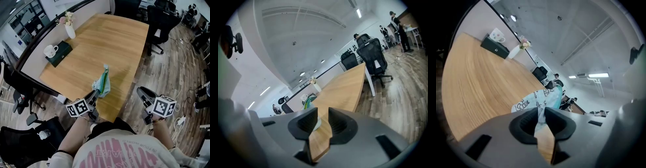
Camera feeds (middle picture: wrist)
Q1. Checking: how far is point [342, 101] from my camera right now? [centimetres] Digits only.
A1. 32.2

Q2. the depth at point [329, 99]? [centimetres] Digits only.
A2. 46.7

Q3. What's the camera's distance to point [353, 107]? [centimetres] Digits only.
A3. 21.7

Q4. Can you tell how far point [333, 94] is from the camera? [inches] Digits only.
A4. 19.8

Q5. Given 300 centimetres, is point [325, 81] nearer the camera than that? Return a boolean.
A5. True

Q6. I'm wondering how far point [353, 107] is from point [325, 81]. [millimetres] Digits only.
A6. 924

